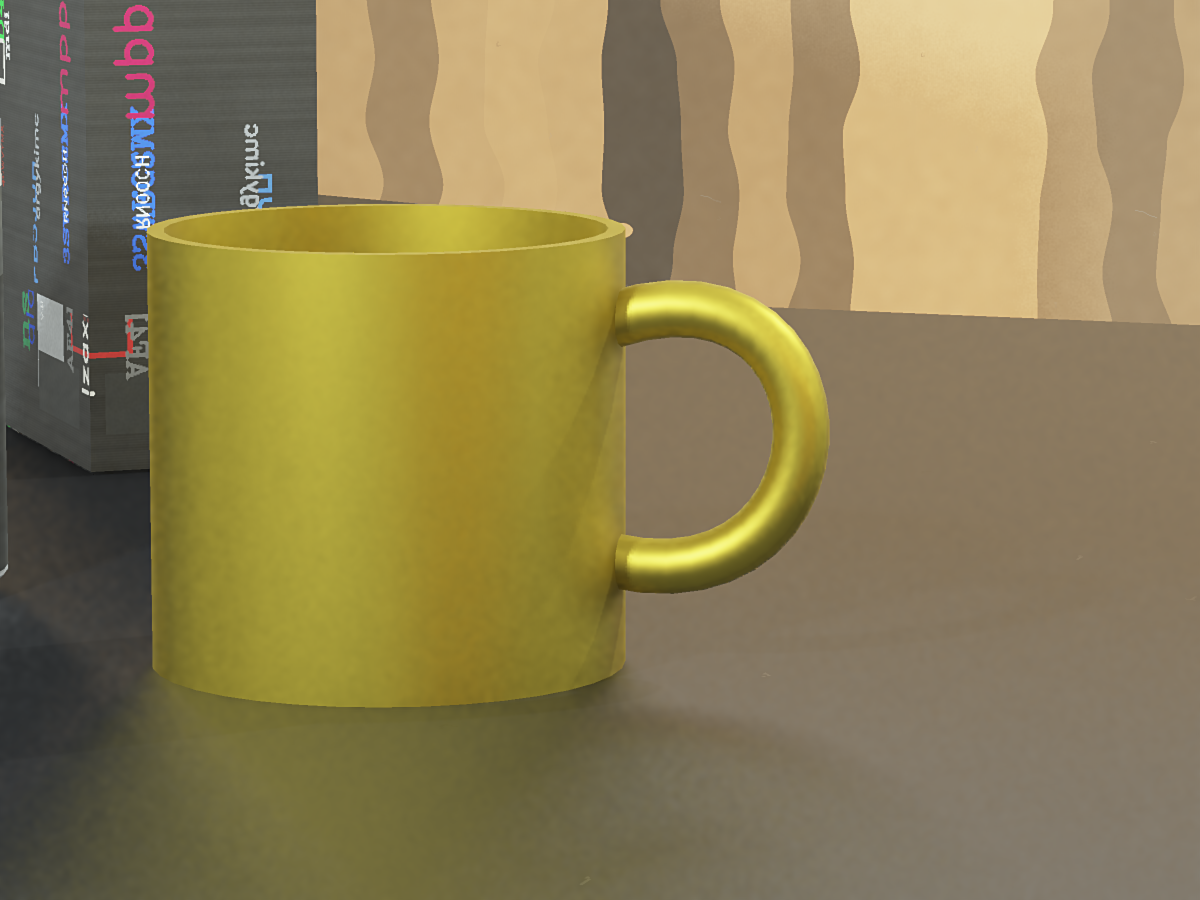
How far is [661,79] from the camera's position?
1.78 meters

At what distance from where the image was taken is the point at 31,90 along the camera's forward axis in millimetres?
1156

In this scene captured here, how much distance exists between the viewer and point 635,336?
0.89 meters

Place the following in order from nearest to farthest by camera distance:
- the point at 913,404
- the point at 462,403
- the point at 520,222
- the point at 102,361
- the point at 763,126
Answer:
1. the point at 462,403
2. the point at 520,222
3. the point at 102,361
4. the point at 913,404
5. the point at 763,126

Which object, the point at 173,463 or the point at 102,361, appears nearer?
the point at 173,463

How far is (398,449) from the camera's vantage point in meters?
0.86

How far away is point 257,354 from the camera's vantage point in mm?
867

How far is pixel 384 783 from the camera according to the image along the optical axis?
2.659 ft

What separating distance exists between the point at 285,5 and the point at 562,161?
675mm

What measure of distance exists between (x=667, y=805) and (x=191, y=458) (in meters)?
0.13

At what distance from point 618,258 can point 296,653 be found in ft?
0.29

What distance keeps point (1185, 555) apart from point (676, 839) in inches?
10.76

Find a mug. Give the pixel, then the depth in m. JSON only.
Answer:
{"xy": [425, 451], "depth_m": 0.865}

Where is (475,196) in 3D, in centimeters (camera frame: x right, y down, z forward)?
(-4.4, -9.0, 180.9)

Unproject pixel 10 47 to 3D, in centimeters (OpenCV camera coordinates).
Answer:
(-13.5, -9.2, 117.2)

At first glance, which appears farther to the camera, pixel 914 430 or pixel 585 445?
pixel 914 430

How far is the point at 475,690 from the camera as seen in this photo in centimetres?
87.3

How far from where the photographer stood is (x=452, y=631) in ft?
2.85
